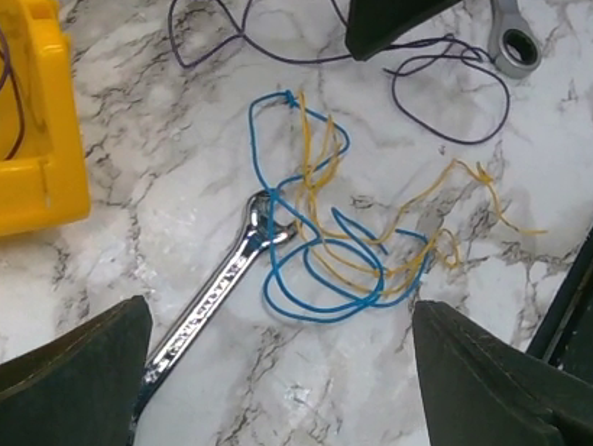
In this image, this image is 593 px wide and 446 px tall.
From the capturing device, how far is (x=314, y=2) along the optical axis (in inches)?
13.65

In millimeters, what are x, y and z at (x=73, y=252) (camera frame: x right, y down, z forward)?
(-97, 13, 247)

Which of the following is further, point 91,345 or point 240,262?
point 240,262

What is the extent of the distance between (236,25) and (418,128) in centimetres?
12.0

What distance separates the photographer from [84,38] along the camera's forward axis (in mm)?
286

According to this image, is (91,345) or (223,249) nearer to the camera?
(91,345)

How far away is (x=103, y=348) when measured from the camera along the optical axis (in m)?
0.115

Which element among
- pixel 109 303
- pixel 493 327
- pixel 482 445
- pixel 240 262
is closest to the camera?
pixel 482 445

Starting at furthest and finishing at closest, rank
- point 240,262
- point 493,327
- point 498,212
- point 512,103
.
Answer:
point 512,103
point 498,212
point 493,327
point 240,262

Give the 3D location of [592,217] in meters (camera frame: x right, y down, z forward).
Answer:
(0.192, -0.003, 0.362)

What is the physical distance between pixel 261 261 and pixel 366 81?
0.134 m

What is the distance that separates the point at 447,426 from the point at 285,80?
0.235 m

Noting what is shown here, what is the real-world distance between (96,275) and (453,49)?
266 mm

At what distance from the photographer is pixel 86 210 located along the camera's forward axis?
22.7 centimetres

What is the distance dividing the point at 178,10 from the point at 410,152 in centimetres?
15.0

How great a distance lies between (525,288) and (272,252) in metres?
0.154

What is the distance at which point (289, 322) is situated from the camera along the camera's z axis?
0.268 meters

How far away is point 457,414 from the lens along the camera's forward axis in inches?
4.45

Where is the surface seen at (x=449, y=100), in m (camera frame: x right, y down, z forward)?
(0.096, -0.076, 0.356)

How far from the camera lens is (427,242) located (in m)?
0.310

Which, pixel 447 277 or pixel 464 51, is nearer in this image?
pixel 447 277

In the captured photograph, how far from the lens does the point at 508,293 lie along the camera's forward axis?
0.318m

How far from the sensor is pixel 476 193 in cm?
33.6
